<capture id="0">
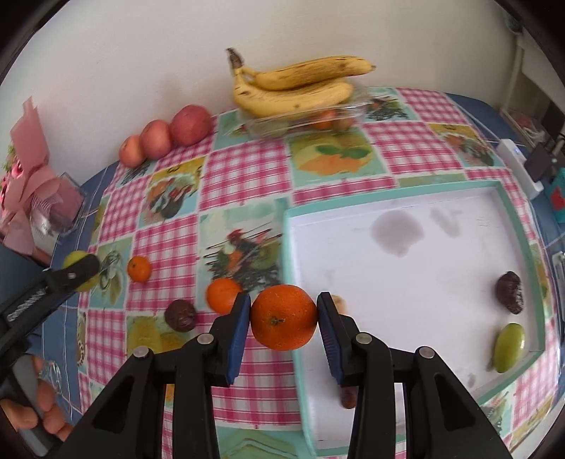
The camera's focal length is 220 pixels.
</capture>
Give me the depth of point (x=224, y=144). Looks like 32.5 centimeters.
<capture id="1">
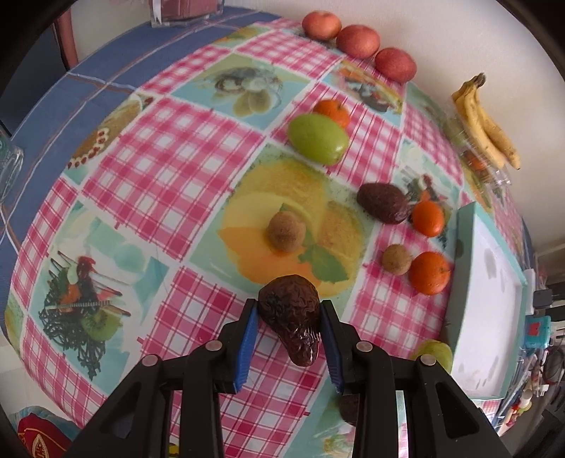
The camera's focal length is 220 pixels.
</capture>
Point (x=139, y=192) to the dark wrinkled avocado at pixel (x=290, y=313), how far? I'd say 13.8 centimeters.
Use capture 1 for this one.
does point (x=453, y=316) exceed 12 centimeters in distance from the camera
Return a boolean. true
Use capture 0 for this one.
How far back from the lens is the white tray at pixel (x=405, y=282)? 18.0 centimeters.
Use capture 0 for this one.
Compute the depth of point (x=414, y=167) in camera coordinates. Depth: 22.4 centimeters.
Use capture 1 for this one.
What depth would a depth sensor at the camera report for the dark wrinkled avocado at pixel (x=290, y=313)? I'd say 10.4 centimeters.
